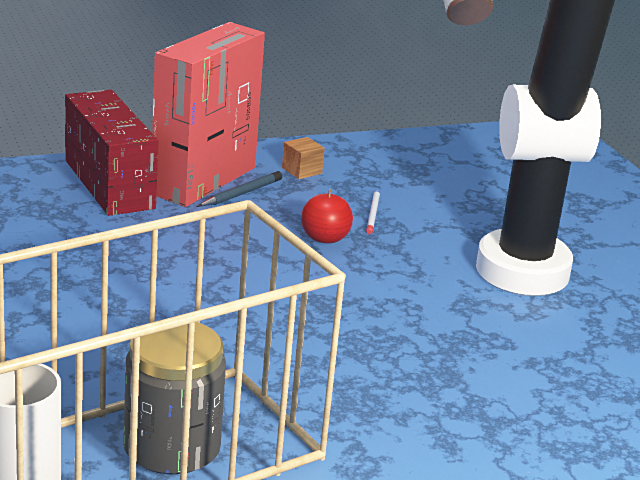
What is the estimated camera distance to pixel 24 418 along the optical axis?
3.676ft

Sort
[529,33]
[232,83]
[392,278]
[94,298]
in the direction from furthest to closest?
[529,33] > [232,83] > [392,278] > [94,298]

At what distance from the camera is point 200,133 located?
1672 millimetres

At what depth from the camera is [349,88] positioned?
13.170ft

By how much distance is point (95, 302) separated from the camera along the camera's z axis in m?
1.48

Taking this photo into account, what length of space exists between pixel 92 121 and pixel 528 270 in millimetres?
553

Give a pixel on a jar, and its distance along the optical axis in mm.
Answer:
[170,399], 1188 mm

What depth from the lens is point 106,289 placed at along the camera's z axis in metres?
1.24

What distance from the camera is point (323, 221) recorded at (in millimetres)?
1611

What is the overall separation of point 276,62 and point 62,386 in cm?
289.3

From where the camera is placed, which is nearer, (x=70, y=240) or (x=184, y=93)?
(x=70, y=240)

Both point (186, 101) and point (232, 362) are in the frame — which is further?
point (186, 101)

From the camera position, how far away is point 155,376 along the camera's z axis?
46.62 inches

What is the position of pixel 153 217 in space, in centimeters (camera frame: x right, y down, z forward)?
(-20.1, -2.7, 166.6)

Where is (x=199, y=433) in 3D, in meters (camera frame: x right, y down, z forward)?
(-0.106, 0.171, 1.215)

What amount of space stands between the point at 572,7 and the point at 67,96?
0.67m

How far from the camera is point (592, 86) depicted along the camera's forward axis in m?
4.20

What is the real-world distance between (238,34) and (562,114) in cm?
44.4
